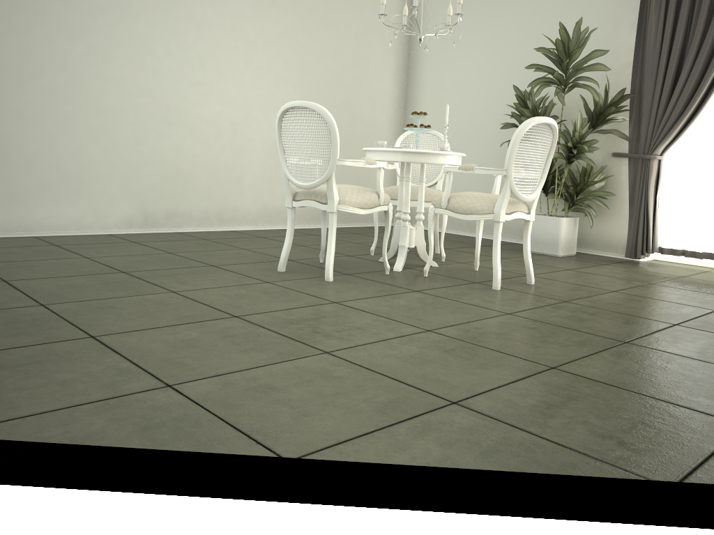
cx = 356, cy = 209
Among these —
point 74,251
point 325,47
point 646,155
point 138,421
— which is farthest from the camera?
point 325,47

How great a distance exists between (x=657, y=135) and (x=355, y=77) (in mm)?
3290

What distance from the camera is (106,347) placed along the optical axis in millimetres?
2162

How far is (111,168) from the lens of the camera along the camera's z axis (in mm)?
5232

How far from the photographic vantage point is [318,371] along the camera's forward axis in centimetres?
205

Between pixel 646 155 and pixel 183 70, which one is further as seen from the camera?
pixel 183 70

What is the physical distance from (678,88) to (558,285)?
7.46ft

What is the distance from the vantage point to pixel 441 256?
4773 mm

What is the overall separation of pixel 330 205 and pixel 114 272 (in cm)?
131

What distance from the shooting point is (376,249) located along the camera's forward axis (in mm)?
5263

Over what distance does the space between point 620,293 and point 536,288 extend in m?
0.52

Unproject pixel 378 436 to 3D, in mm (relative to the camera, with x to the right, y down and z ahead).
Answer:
(56, 582, 1575)

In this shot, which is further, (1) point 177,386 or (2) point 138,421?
(1) point 177,386

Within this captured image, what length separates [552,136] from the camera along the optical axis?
3866 mm

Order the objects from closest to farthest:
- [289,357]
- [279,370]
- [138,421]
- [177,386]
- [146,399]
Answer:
1. [138,421]
2. [146,399]
3. [177,386]
4. [279,370]
5. [289,357]

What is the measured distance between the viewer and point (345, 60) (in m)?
6.93

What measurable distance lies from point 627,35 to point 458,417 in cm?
502

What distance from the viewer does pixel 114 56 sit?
16.9 feet

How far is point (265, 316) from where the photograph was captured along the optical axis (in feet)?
8.98

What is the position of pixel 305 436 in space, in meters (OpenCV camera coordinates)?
(-0.13, 0.57, 1.55)

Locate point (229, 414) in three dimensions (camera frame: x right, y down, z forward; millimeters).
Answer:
(-345, 552, 1658)

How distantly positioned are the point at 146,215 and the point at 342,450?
4.43 meters

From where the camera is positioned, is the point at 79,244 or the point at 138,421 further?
the point at 79,244
